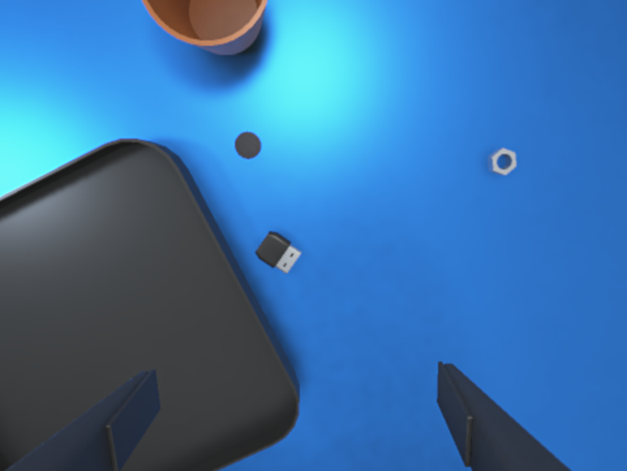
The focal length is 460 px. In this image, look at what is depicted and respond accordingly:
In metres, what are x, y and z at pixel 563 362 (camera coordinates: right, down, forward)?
(0.234, 0.118, 0.415)

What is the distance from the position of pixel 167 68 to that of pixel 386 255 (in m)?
0.235

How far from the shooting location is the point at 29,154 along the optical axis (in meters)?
0.380

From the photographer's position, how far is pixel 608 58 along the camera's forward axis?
0.380 metres

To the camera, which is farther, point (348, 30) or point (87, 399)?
point (87, 399)

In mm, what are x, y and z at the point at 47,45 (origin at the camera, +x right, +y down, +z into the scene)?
(-207, -148, 370)

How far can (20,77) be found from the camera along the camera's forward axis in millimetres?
372

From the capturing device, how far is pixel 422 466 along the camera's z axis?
42.6cm

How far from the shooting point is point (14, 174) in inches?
15.04

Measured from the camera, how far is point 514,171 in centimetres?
39.1

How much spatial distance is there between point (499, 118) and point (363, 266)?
0.552ft

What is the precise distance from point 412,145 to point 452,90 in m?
0.054

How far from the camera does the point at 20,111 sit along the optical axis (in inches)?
14.79

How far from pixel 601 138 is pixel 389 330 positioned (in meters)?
0.243

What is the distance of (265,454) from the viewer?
1.380 ft

